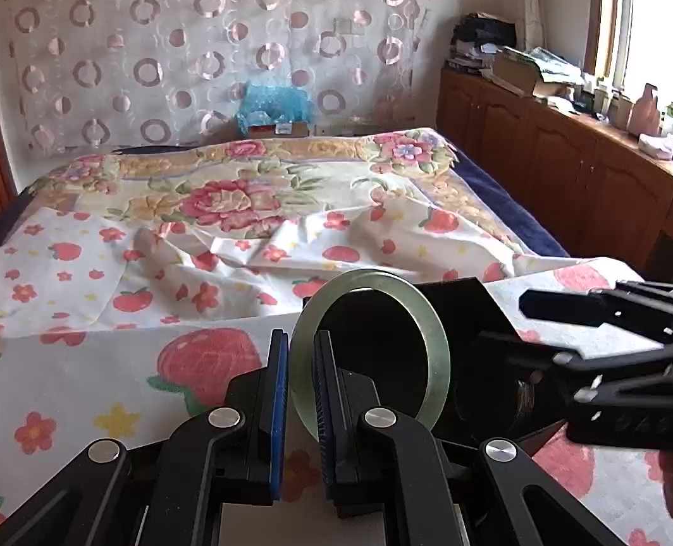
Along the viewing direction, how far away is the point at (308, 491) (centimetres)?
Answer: 19.8 cm
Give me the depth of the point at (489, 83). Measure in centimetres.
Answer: 167.8 cm
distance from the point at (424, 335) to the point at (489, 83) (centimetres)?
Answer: 195.5 cm
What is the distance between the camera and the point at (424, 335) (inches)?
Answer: 5.9 in
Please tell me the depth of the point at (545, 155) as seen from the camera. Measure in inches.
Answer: 56.6 in
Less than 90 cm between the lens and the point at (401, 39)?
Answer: no
